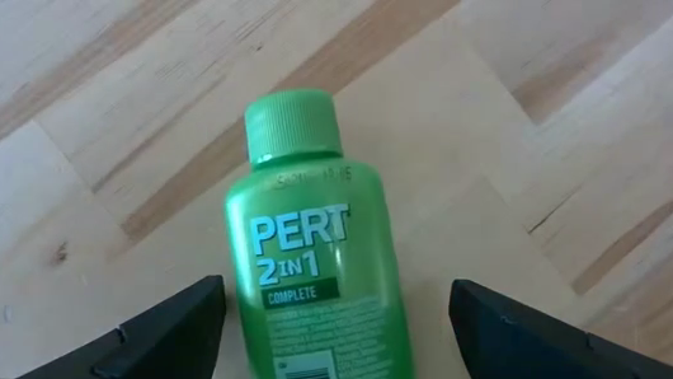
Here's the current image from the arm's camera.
Depth aside, aligning with the bright green bottle @ (310, 293) needs a move of 0.8 cm to the left and 1.7 cm up.
The distance from the camera to the bright green bottle @ (310, 293) is 8.1 cm.
